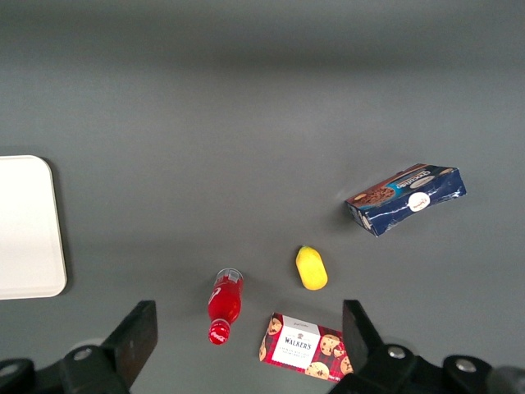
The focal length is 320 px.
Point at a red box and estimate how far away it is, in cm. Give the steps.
Pixel: (301, 346)
Opposite edges: (302, 372), (316, 325)
Size in pixels = sqrt((316 - 302)^2 + (372 - 325)^2) = 49 px
Real size ≈ 9.2 cm
Distance from the camera = focal length * real size / size in pixels = 320 * 9.2 / 49 = 60.1 cm
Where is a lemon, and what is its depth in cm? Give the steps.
Pixel: (308, 262)
Opposite edges: (303, 245), (318, 289)
Size in pixels = sqrt((318 - 303)^2 + (289 - 245)^2) = 46 px
Real size ≈ 8.3 cm
Distance from the camera = focal length * real size / size in pixels = 320 * 8.3 / 46 = 57.7 cm
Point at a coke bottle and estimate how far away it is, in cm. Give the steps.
Pixel: (225, 300)
Opposite edges: (208, 305), (241, 308)
Size in pixels = sqrt((241 - 208)^2 + (308 - 305)^2) = 33 px
Real size ≈ 5.2 cm
Distance from the camera = focal length * real size / size in pixels = 320 * 5.2 / 33 = 50.4 cm
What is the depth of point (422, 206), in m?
0.478
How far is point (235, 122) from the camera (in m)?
0.574
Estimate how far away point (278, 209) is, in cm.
59.8
